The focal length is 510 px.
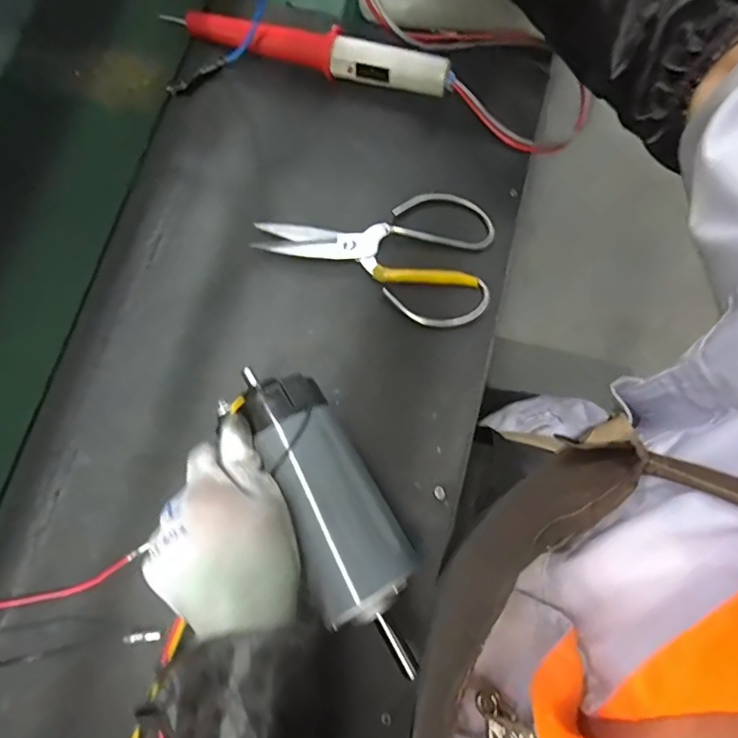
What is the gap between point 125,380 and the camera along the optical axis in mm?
431

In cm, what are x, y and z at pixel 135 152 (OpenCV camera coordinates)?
(-21.9, -20.4, 48.4)

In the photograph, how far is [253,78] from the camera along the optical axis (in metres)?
0.478

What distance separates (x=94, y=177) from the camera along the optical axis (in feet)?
1.590

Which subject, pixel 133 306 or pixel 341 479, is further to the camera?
pixel 133 306

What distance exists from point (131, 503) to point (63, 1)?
20.18 inches

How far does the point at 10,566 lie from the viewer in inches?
15.27

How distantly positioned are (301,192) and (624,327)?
960 millimetres

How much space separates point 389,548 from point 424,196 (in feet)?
0.981

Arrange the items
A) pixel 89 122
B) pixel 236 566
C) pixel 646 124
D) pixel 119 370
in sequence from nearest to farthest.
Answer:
pixel 236 566
pixel 646 124
pixel 119 370
pixel 89 122

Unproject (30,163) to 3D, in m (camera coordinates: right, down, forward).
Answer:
(-0.318, -0.193, 0.485)

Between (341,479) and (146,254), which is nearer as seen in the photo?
(341,479)

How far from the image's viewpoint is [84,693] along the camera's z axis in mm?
362

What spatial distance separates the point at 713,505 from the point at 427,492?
0.799 feet

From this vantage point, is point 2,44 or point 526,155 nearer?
point 526,155

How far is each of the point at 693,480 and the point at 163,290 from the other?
0.415m

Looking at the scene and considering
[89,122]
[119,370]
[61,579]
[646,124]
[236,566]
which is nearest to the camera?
[236,566]

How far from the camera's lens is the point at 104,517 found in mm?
391

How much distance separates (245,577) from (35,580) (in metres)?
0.214

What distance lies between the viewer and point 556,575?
20.7 centimetres

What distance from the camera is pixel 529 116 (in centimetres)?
48.9

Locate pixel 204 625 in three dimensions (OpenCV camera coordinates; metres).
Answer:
(-0.092, 0.143, 0.285)

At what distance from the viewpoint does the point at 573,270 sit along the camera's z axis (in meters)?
1.153
